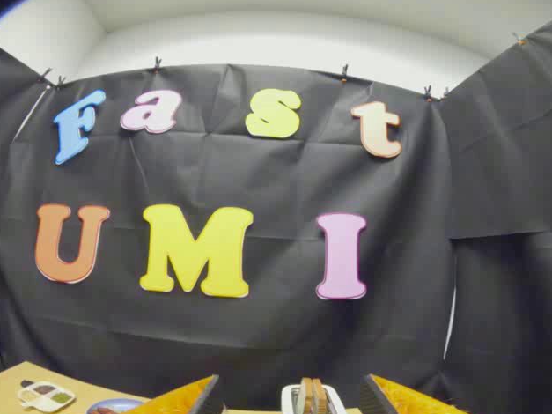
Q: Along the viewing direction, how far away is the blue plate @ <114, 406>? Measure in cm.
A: 46.2
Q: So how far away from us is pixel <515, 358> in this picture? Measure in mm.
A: 460
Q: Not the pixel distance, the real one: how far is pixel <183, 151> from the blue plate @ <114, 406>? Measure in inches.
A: 34.9
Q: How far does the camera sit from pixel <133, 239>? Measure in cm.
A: 78.6
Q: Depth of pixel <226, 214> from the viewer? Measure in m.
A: 0.839
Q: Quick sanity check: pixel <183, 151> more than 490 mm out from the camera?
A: yes
